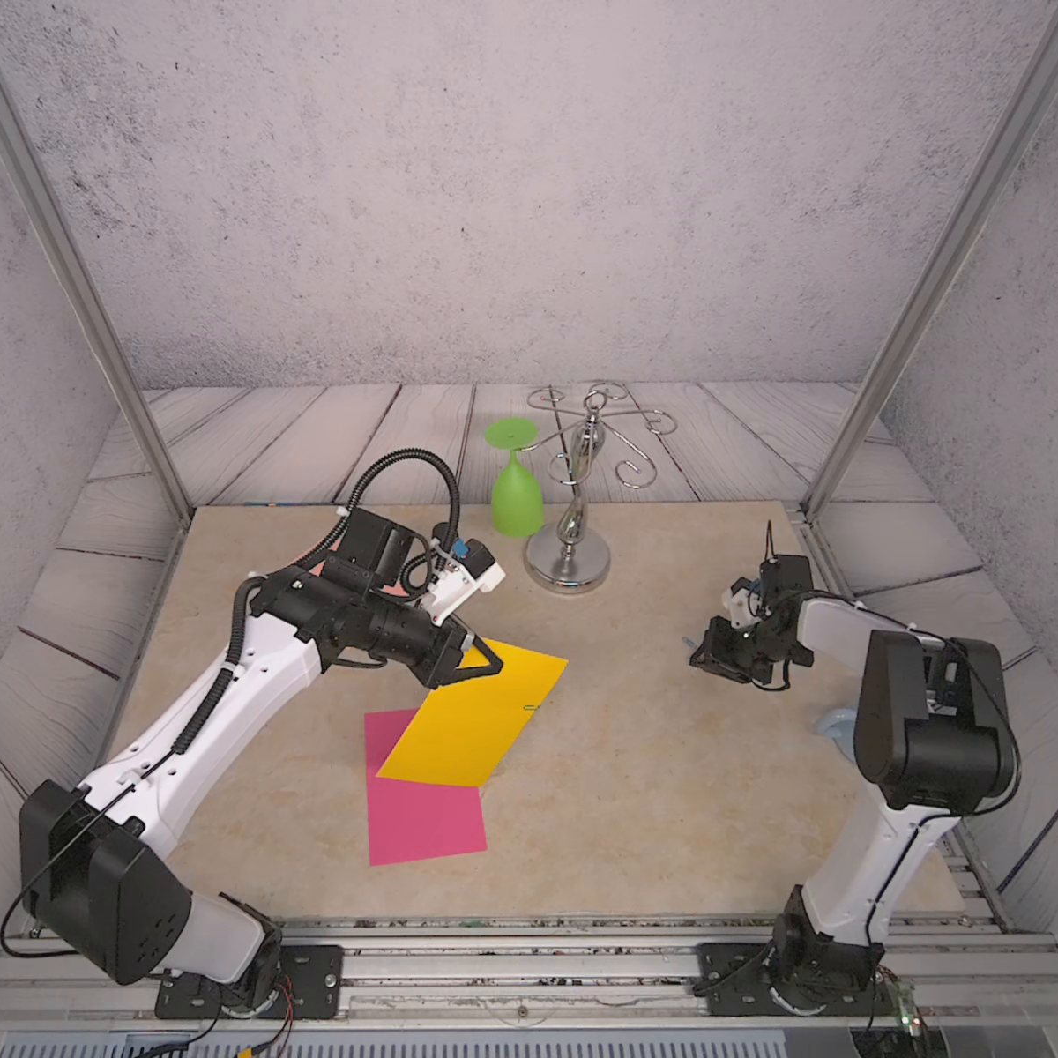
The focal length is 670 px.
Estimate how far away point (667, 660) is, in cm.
102.2
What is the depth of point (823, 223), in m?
0.892
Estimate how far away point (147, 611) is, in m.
1.144
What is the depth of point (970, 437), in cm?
89.0
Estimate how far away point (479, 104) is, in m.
0.791
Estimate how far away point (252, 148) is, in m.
0.824
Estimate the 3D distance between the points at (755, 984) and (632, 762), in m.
0.279
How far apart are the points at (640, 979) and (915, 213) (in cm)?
102.2
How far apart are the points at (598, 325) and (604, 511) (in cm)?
36.1
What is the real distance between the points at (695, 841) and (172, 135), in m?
1.093
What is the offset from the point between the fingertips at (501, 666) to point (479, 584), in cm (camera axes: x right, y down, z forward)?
-2.5, -9.1, -5.1
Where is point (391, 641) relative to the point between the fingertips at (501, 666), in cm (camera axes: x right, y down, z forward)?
-10.9, -3.9, -8.6
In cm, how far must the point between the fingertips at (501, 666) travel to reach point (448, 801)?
27.7
